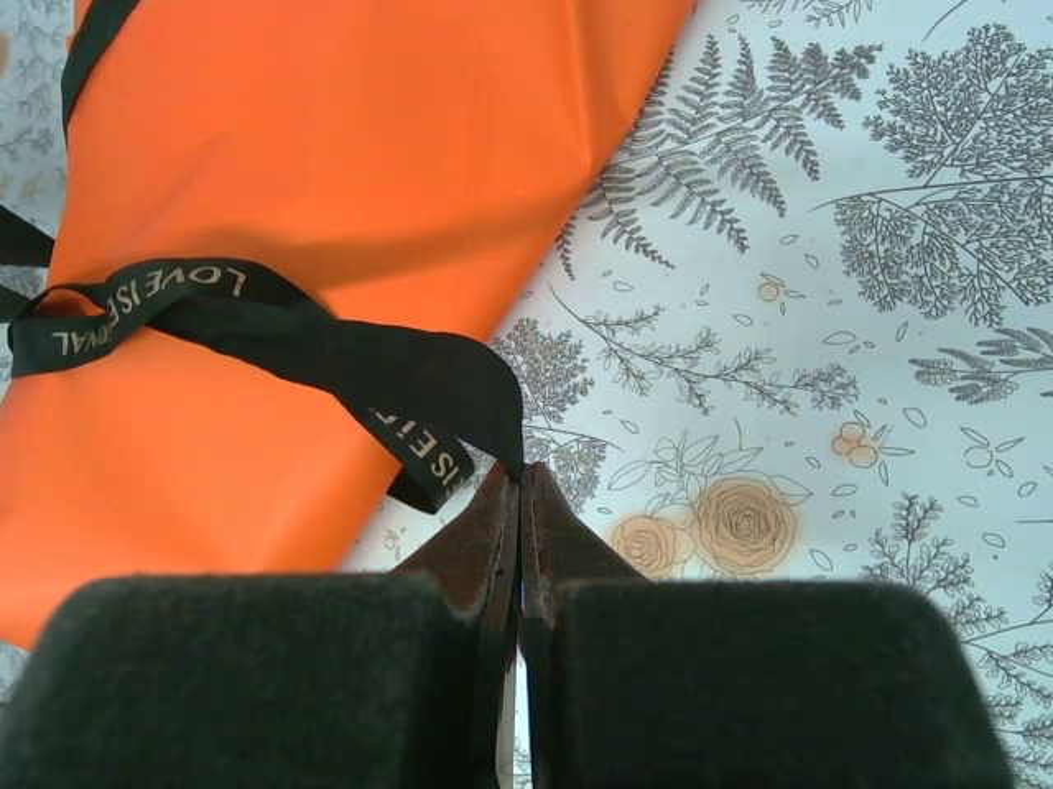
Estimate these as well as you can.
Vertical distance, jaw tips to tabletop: 13.1 cm
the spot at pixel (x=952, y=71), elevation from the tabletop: 0.0 cm
